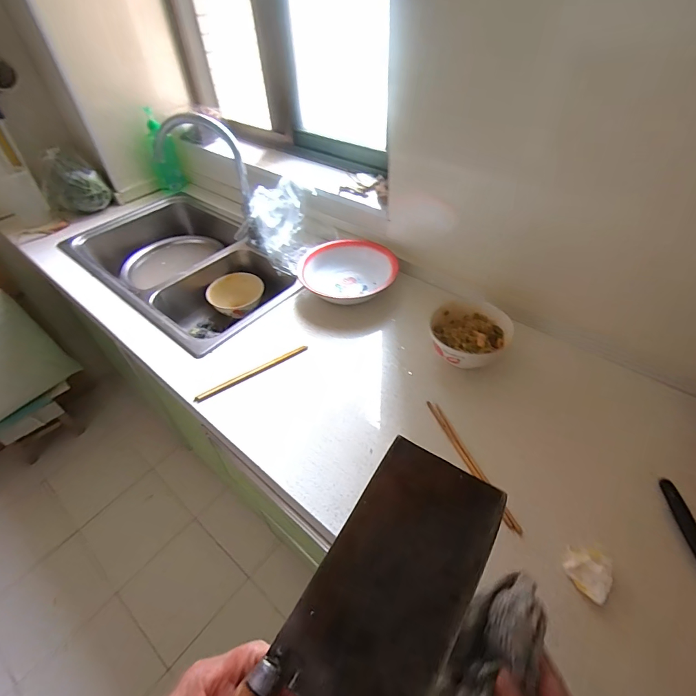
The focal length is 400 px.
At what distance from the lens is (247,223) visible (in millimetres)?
1038

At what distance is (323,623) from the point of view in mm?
299

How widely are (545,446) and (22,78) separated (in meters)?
1.645

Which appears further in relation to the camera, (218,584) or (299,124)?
(218,584)

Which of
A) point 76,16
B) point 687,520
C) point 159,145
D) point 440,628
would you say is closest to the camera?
point 440,628

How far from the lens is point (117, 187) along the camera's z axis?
1397 mm

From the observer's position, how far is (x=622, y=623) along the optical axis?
467 millimetres

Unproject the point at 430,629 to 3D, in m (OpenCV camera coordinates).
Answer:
(0.062, 0.210, 0.294)

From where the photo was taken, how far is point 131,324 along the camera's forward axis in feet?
4.570

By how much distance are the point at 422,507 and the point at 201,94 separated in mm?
1487

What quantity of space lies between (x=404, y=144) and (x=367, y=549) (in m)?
1.309

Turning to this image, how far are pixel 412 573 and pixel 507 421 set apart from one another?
46.2cm

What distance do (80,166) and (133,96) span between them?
1.032 ft

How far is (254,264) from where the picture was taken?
45.53 inches

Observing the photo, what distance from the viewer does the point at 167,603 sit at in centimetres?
122.5

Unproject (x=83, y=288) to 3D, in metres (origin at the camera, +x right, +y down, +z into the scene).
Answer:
(-0.834, -0.188, 1.246)

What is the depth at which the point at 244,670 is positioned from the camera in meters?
0.292

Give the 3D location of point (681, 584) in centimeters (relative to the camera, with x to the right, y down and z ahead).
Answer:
(41.6, 29.5, 49.2)

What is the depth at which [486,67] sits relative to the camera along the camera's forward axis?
4.329 feet

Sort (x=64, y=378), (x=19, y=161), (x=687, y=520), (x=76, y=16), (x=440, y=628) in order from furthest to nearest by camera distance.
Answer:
1. (x=64, y=378)
2. (x=19, y=161)
3. (x=76, y=16)
4. (x=687, y=520)
5. (x=440, y=628)

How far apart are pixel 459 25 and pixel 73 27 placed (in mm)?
1107

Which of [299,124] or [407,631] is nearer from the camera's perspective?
[407,631]

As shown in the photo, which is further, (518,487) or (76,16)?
(76,16)
